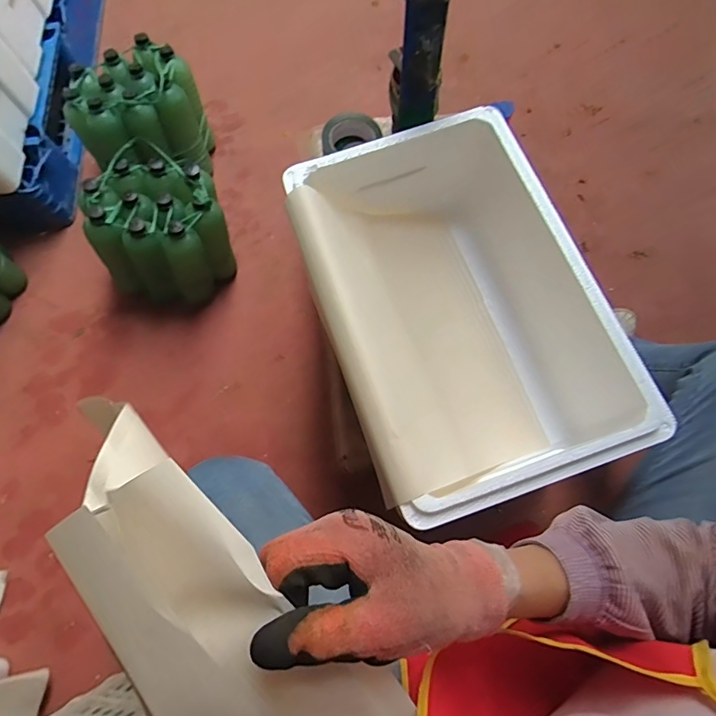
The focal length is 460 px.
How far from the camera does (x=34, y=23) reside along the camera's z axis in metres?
1.055

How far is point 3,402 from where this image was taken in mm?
993

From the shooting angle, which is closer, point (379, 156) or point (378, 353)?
point (378, 353)

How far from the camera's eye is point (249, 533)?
43.5 cm

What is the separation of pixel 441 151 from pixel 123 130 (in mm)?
693

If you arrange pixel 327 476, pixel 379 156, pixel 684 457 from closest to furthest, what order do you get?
pixel 684 457 < pixel 379 156 < pixel 327 476

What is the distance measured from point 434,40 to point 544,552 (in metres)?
0.663

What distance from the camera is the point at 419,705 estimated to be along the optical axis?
0.281 m

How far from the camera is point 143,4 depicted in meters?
1.264

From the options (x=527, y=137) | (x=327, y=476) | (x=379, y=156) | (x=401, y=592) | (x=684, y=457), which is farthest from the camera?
(x=527, y=137)

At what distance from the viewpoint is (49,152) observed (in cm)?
102.9

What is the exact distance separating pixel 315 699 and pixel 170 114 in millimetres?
1057

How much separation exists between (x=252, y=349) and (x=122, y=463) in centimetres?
67.6

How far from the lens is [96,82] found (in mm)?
953

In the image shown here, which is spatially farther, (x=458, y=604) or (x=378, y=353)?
(x=378, y=353)

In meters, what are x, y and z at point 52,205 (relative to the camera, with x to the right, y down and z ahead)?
(-0.689, -0.343, 1.045)

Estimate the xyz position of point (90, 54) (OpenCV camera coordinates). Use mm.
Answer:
(-669, -758, 1159)

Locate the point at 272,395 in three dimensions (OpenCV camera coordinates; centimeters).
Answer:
(-18.0, 8.0, 97.9)

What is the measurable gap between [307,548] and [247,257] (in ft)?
2.982

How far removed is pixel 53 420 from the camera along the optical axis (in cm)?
98.6

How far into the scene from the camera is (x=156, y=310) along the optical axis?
1.019m

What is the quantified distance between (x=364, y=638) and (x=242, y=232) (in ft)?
3.256

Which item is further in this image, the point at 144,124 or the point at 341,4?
the point at 341,4
